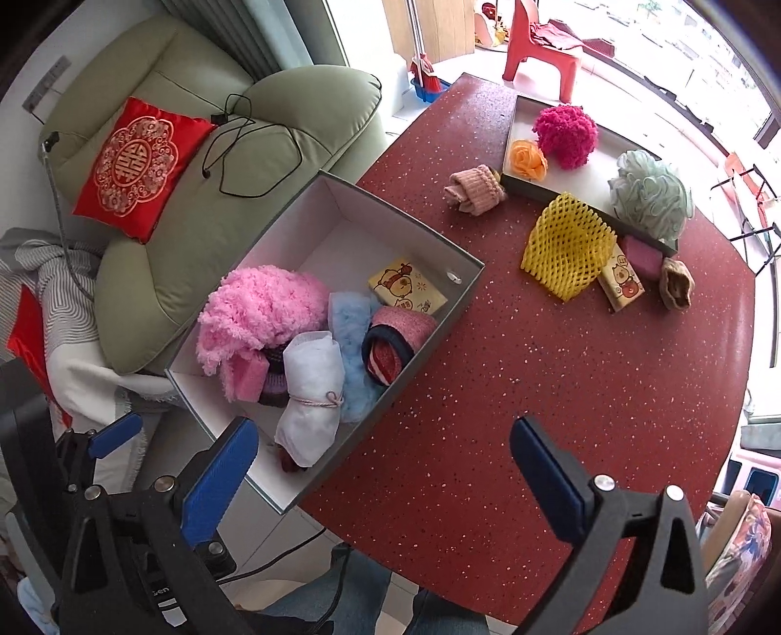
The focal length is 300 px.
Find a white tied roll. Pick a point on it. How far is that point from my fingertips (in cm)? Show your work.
Where the fingertips would meet: pixel (385, 416), depth ≈ 12.9 cm
White tied roll: pixel (307, 426), depth ≈ 25.5 cm
Ahead = object depth − fingertip depth = 25.5 − 12.9 = 12.6 cm
Right of the fingertips ≈ -6.8 cm
Down from the fingertips ≈ 4.7 cm
Distance = √(ahead² + right² + down²) = √(12.6² + (-6.8)² + 4.7²) = 15.1 cm
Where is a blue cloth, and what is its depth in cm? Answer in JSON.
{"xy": [351, 309], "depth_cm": 30.0}
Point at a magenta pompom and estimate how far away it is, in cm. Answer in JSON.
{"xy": [565, 131], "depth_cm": 28.5}
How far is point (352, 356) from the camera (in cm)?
29.8
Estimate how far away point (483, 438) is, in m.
0.30
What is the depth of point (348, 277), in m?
0.36
